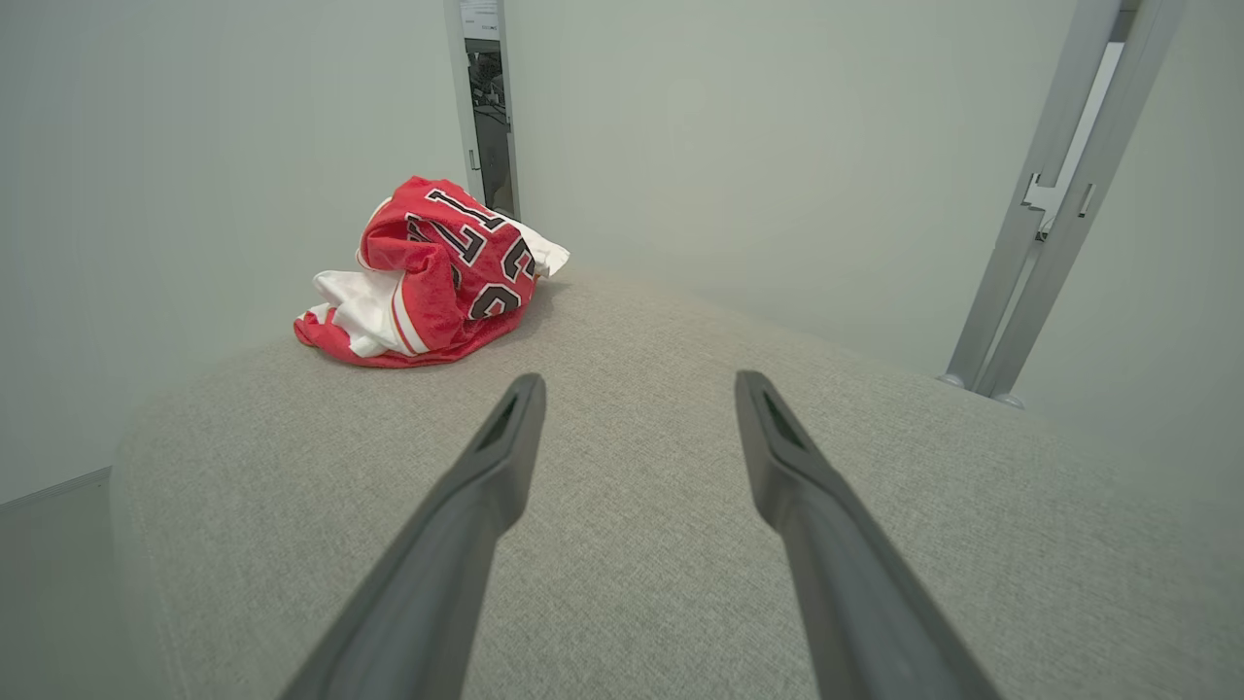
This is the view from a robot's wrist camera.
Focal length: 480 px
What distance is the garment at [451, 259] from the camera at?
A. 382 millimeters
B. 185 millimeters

A

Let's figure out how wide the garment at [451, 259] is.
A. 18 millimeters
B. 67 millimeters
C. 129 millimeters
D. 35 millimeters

C

